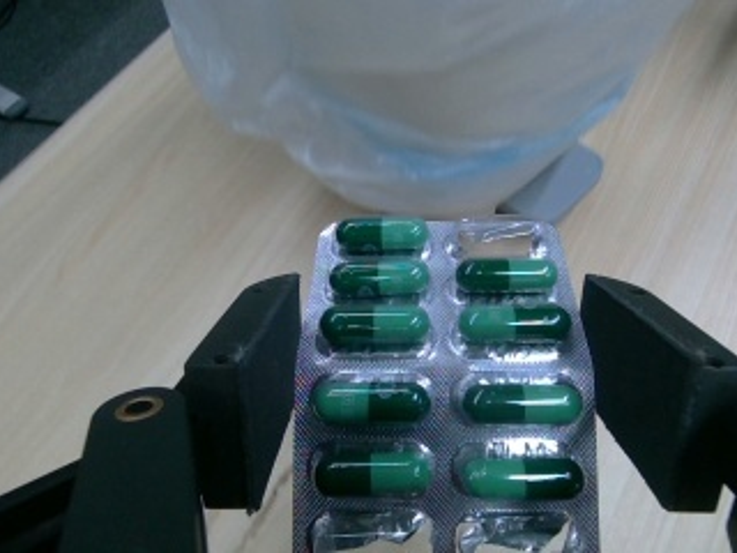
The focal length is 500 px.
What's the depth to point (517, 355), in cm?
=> around 8.5 centimeters
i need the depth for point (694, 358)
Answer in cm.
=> around 6.5 centimeters
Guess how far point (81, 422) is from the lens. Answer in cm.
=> around 31.3 centimeters
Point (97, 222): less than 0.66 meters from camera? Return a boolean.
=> true
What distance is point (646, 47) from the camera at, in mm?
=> around 204 millimeters
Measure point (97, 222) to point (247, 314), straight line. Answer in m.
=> around 0.354 meters
